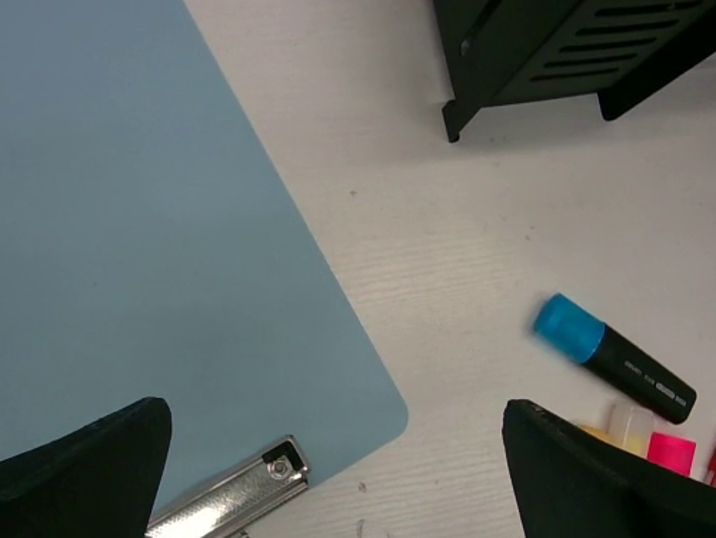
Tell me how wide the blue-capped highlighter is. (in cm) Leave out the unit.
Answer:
2.5
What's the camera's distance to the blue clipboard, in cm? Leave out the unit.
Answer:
26.8
